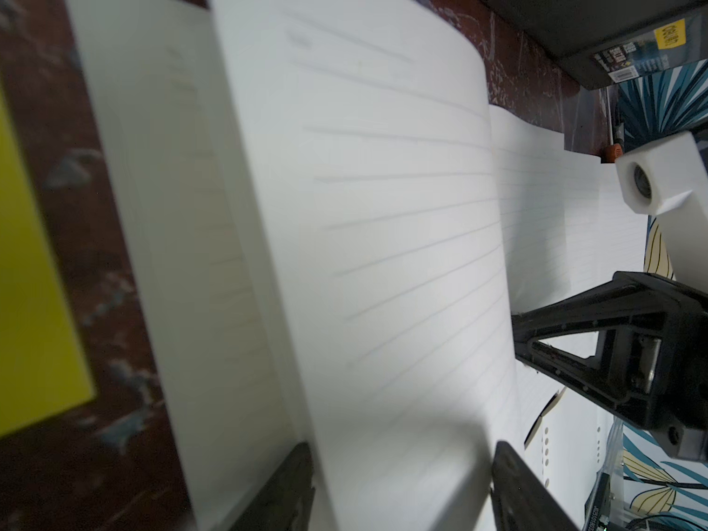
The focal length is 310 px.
Along the gripper's own axes, the page at x=233, y=433 is offset from the fingertips by 0.044 m left, 0.016 m up and 0.006 m back.
